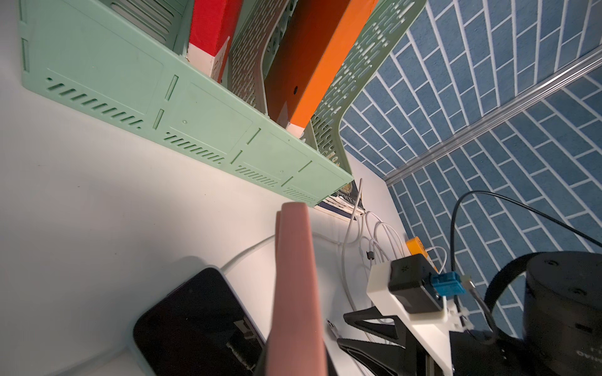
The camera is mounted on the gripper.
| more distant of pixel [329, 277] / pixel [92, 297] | pixel [329, 277] |
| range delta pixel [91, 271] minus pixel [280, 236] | 6.1 cm |
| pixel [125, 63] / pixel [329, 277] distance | 30.4 cm |
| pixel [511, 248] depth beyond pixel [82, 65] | 39.6 cm |
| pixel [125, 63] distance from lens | 15.0 cm |
